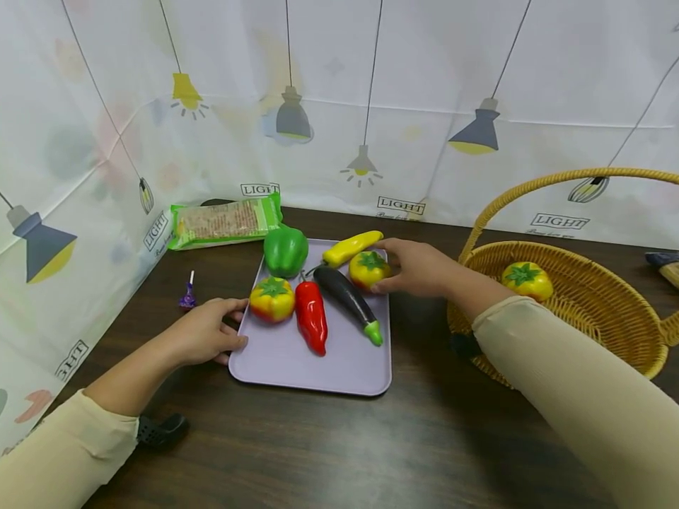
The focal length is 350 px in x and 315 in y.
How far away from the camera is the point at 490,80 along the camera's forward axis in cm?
48.1

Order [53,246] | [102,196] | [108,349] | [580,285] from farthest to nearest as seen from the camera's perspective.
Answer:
[580,285] → [108,349] → [102,196] → [53,246]

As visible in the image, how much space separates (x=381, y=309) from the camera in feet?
1.729

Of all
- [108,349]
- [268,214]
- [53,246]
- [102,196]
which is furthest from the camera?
[268,214]

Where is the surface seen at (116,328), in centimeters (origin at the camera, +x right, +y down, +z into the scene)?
(-33.8, 12.5, 50.8)

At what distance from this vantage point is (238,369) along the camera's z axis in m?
0.457

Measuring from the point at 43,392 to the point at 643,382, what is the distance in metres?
0.614

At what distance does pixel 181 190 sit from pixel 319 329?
1.442ft

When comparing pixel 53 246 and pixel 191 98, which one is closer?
pixel 53 246

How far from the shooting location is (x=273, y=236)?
0.564 m

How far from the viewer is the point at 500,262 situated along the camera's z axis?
1.877ft

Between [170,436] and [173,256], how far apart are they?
0.365 m

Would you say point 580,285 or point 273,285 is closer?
point 273,285

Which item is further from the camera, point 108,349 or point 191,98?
point 191,98

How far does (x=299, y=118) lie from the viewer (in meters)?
0.591

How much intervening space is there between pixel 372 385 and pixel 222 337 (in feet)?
0.670

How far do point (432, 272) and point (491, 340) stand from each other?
10.5cm

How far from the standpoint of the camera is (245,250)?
0.660m

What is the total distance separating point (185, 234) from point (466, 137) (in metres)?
0.513

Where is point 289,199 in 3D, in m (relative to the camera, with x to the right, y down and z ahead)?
(-0.107, -0.130, 0.734)

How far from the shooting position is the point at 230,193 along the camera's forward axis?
0.736 meters

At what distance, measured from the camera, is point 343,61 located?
510 mm

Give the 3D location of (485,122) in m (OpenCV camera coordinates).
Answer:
(0.213, -0.216, 0.526)
